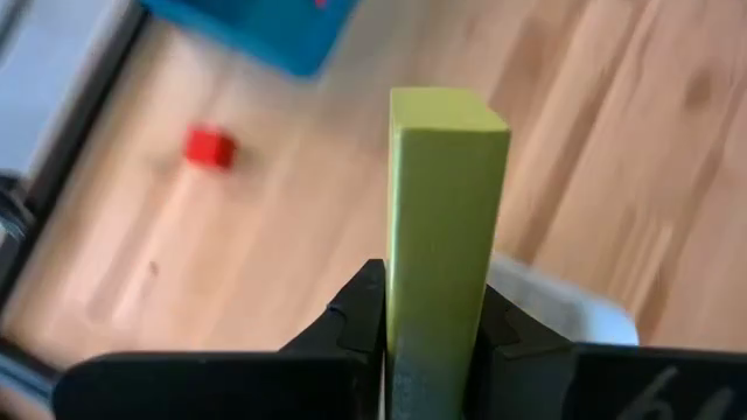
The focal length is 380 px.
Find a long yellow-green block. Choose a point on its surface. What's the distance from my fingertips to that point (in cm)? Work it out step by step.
Where the fingertips would meet: at (410, 279), depth ≈ 11.0 cm
Long yellow-green block: at (449, 135), depth ≈ 5.3 cm
Ahead = object depth − fingertip depth = 5.3 − 11.0 = -5.7 cm
Right of the fingertips ≈ 0.0 cm
Down from the fingertips ≈ -3.0 cm
Total distance = √(ahead² + right² + down²) = √((-5.7)² + 0.0² + (-3.0)²) = 6.4 cm
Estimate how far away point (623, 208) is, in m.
0.30
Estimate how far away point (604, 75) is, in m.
0.31
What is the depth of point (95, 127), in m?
0.35
